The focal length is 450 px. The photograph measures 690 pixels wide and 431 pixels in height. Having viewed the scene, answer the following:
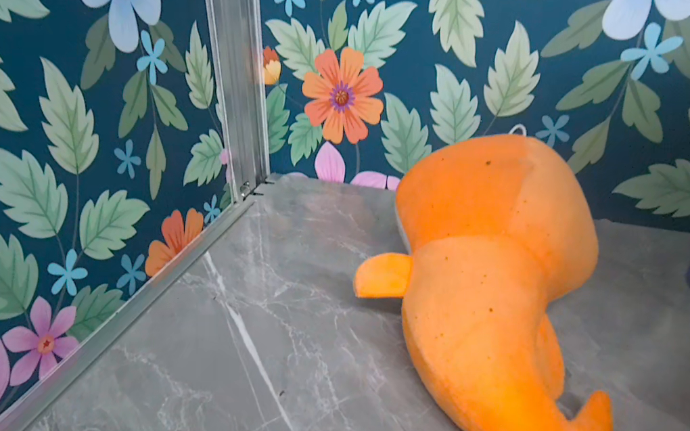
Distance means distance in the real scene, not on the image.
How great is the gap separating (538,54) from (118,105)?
0.358 m

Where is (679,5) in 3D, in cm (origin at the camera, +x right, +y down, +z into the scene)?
(26.0, -14.8, 39.3)

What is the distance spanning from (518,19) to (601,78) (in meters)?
0.087

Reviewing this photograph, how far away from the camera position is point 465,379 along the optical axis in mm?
207

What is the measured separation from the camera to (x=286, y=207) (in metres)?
0.457

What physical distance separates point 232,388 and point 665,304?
0.991 ft

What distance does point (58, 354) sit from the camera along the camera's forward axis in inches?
12.45

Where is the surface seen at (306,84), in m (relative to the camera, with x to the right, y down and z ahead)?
(-0.044, -0.127, 0.513)

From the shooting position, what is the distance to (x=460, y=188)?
10.91 inches

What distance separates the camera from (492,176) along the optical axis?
274 mm

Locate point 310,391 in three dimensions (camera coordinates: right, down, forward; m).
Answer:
(-0.020, 0.094, 0.245)

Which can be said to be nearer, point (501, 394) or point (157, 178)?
point (501, 394)

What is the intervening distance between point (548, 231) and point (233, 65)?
0.351 m

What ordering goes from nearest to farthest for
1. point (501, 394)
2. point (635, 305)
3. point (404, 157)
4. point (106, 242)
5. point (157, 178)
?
point (501, 394) < point (635, 305) < point (106, 242) < point (157, 178) < point (404, 157)

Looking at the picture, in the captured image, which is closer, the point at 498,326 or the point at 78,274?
the point at 498,326

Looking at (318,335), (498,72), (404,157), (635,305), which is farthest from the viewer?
(404,157)

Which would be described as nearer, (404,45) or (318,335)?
(318,335)

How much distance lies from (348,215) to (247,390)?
221 mm

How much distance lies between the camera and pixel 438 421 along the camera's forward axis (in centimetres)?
22.8

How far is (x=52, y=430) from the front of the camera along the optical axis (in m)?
0.223

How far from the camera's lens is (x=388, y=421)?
0.745 feet

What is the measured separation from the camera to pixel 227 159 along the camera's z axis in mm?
495

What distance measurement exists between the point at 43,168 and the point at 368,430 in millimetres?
267
